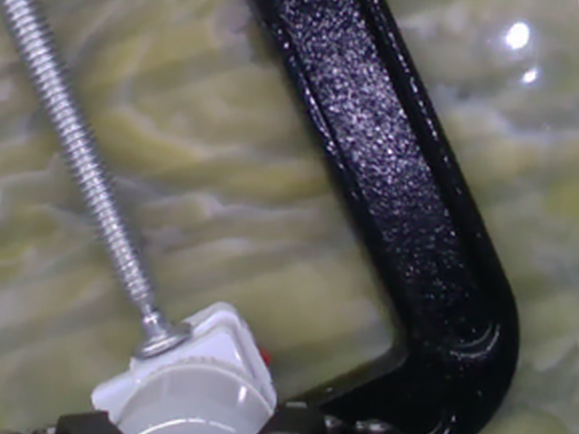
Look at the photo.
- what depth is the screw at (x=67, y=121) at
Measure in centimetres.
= 31.8
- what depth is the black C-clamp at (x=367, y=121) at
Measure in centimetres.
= 33.5
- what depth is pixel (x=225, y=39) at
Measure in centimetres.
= 34.0
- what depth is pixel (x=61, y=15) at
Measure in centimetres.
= 33.4
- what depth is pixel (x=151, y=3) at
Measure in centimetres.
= 33.6
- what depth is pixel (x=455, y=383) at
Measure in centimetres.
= 34.5
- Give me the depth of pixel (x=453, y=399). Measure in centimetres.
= 34.6
